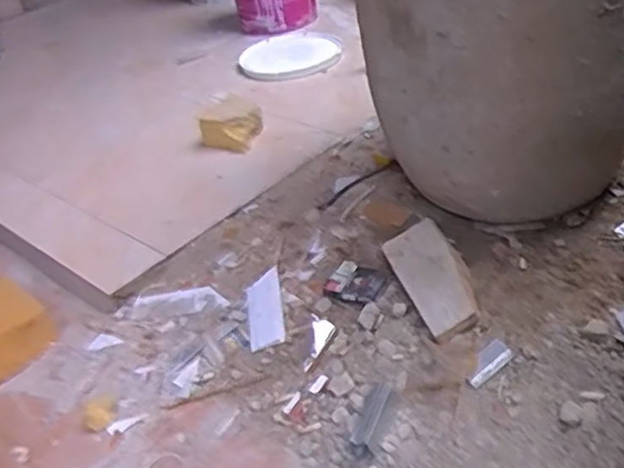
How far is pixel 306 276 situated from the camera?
44.02 inches

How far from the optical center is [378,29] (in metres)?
0.965

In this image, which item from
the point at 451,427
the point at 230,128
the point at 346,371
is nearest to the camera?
the point at 451,427

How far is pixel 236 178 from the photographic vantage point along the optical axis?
4.587ft

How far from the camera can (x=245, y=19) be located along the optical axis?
1954mm

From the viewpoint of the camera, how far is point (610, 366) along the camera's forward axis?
826 millimetres

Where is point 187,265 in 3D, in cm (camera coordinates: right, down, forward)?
(-20.8, 5.0, 120.5)

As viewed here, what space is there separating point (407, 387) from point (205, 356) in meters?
0.330

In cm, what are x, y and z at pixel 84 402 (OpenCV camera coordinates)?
(-32.7, 24.3, 106.6)

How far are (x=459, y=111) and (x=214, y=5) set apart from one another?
1.419m

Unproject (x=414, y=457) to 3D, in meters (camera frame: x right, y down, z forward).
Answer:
(0.128, 0.269, 0.835)

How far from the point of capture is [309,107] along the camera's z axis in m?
1.692

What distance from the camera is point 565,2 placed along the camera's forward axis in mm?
797

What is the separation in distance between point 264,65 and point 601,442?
1326mm

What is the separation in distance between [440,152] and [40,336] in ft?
2.246

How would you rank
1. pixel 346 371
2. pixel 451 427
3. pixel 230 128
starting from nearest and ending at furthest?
pixel 451 427, pixel 346 371, pixel 230 128

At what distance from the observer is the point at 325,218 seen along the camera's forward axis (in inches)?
48.68

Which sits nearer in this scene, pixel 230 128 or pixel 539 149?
pixel 539 149

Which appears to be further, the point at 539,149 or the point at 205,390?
the point at 205,390

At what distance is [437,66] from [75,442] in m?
0.718

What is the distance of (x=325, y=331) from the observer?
3.412 feet

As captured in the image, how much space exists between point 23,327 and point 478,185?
0.732 metres

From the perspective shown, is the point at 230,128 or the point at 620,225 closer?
the point at 620,225
